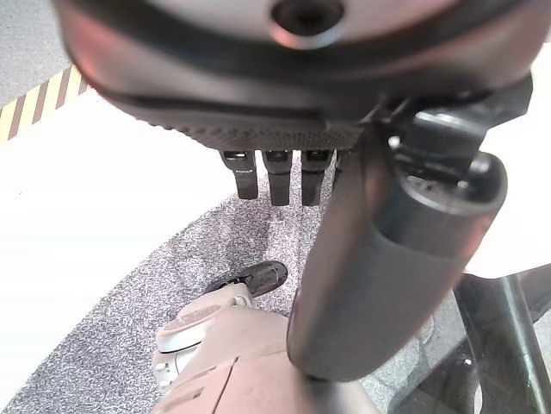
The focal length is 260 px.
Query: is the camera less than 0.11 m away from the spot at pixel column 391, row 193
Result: Yes
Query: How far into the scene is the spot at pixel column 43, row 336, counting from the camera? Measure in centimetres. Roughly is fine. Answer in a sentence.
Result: The z-distance from the camera to the spot at pixel column 43, row 336 is 50 cm.
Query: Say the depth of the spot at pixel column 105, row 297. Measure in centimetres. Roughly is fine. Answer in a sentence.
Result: From where the picture was taken, the spot at pixel column 105, row 297 is about 53 cm away.
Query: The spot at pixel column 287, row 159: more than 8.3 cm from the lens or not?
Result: Yes
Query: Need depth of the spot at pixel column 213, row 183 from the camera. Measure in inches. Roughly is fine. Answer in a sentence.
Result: The spot at pixel column 213, row 183 is at a depth of 23 in.
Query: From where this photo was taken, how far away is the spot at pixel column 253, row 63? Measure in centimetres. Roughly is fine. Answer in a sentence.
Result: In this image, the depth of the spot at pixel column 253, row 63 is roughly 5 cm.
